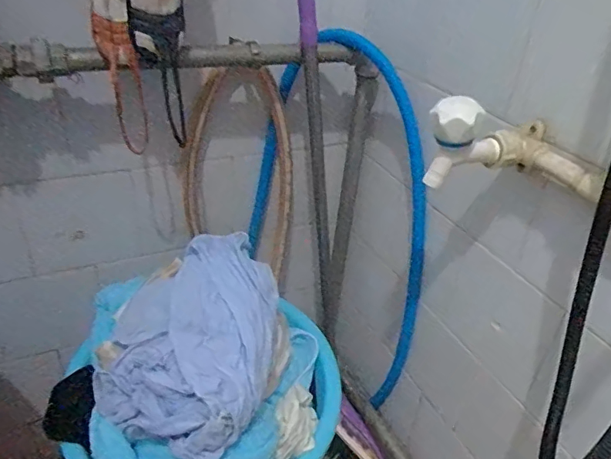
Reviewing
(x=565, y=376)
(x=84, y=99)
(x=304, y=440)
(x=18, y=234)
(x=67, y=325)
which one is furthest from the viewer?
(x=67, y=325)

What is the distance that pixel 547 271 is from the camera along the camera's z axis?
0.526 meters

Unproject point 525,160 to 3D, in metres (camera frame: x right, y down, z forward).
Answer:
(0.213, -0.067, 0.479)

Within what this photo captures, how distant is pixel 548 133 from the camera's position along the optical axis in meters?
0.494

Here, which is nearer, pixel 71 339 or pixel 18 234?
pixel 18 234

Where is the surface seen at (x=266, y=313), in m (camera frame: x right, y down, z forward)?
(-0.044, 0.095, 0.558)

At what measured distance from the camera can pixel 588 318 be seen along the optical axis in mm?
461

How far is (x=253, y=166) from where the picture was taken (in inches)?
31.38

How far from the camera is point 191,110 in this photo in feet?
2.217

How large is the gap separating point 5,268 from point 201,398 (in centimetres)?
44.1

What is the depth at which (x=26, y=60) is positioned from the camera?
550mm

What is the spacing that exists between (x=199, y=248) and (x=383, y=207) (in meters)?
0.383

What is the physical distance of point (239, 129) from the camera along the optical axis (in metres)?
0.748

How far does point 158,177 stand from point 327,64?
0.981 ft

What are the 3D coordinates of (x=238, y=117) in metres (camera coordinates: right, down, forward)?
(-0.099, -0.165, 0.735)

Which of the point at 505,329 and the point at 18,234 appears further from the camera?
the point at 18,234

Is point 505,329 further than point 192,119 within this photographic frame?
No

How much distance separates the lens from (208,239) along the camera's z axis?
1.997 ft

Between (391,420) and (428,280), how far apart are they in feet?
1.042

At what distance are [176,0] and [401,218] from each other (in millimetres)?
504

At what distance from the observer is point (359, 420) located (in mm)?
949

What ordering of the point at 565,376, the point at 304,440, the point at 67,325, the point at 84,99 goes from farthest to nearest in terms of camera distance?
the point at 67,325 → the point at 84,99 → the point at 304,440 → the point at 565,376

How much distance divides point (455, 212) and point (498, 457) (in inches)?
13.22
